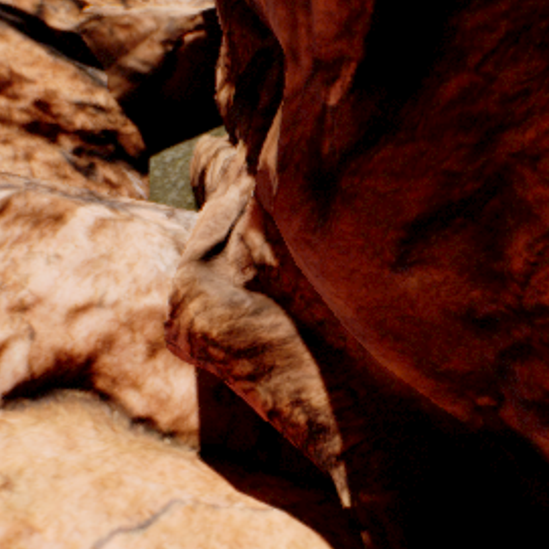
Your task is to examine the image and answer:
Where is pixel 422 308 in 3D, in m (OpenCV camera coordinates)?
(1.26, 0.30, 5.33)

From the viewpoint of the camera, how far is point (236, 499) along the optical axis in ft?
28.8

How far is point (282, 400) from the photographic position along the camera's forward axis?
8013 mm

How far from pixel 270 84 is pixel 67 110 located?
30.6 feet

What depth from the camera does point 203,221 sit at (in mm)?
10062

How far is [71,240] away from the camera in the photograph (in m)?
12.6

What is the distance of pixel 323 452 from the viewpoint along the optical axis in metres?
7.40

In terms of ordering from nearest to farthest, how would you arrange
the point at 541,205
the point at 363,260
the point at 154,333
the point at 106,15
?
the point at 541,205
the point at 363,260
the point at 154,333
the point at 106,15

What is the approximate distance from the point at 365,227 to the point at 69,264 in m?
8.55

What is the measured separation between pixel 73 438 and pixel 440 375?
6.75 metres

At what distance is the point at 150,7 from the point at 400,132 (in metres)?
18.8

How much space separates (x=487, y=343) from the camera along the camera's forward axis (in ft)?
16.4

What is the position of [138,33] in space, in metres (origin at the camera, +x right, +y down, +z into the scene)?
(-3.84, -7.05, 20.49)

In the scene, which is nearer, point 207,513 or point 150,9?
point 207,513

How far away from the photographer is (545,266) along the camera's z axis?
3960mm

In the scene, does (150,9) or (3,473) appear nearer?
(3,473)

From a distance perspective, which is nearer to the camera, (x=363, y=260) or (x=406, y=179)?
(x=406, y=179)

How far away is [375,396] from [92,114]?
48.6 feet

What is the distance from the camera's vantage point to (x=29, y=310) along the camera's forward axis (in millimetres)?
12032

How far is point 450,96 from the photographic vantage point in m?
4.45

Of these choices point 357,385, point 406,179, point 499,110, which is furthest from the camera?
point 357,385

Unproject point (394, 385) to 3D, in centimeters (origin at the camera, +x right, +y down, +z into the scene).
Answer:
(137, 127, 714)

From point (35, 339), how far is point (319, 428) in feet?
20.5
